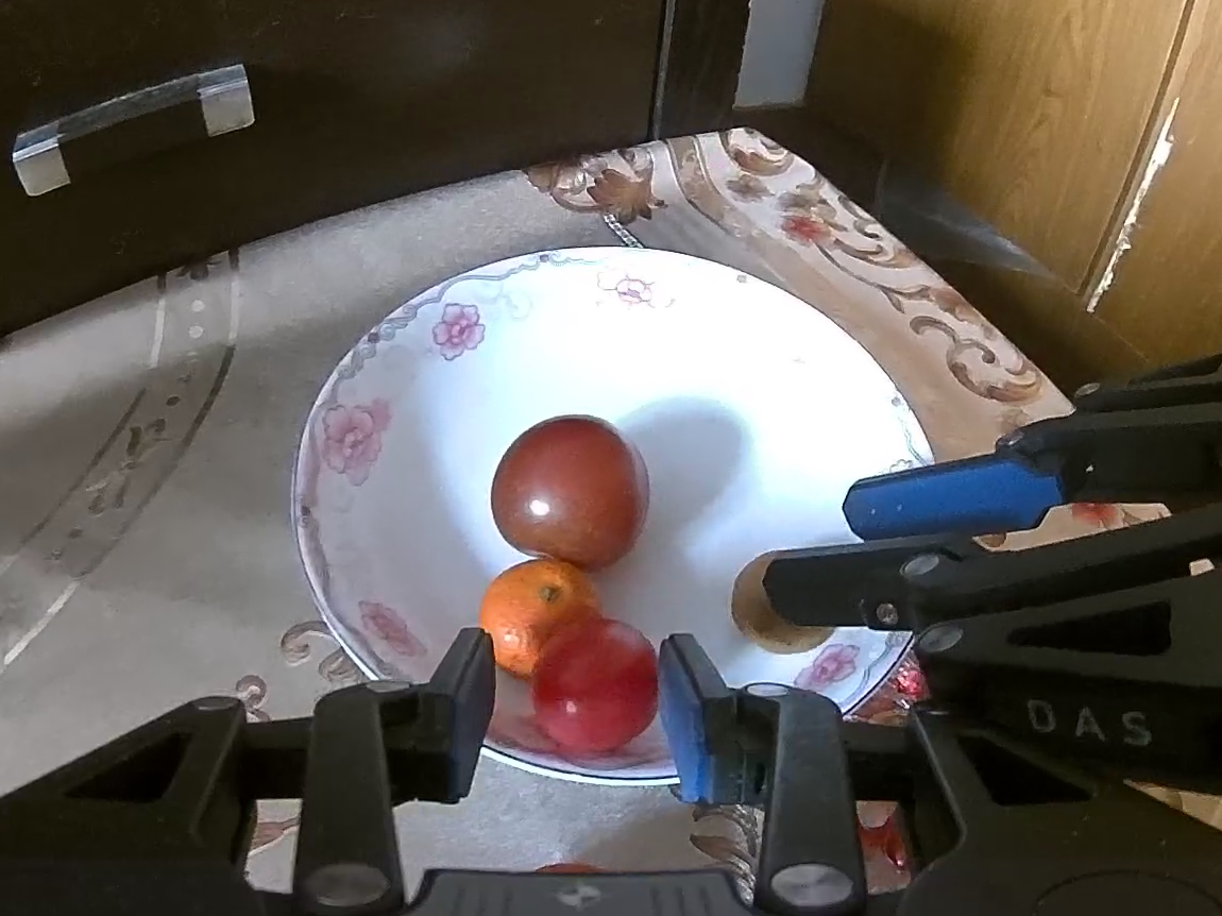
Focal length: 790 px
### in the picture, is the orange near (531, 598) down or up relative to the white flowered plate near (750, 406)?
down

### Versus the orange near (531, 598), is the white flowered plate near (750, 406) further right or further left in the image?
right

### Is the 7 cm finger gap wide enough to fit the small red tomato near (567, 497)?
yes

